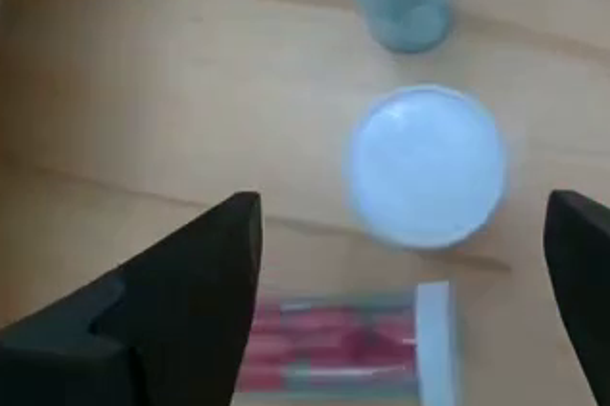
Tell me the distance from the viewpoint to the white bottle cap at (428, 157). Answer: 100 millimetres
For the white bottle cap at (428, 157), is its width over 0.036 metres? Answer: no
